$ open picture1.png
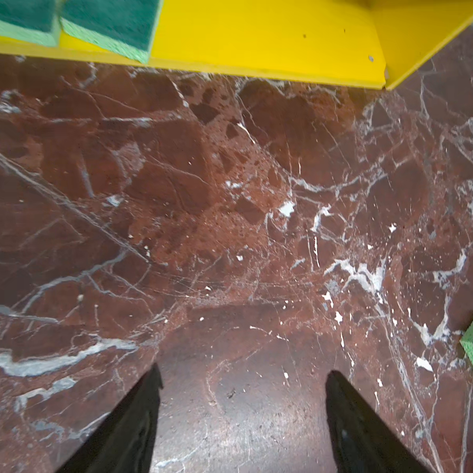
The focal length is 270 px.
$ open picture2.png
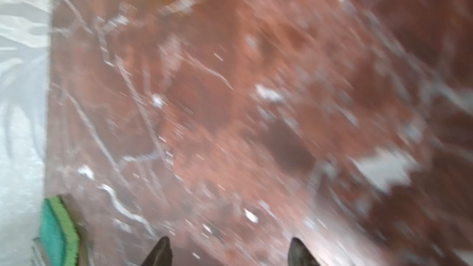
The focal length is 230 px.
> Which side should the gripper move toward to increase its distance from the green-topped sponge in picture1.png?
right
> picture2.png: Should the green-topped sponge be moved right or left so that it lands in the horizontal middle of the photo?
right
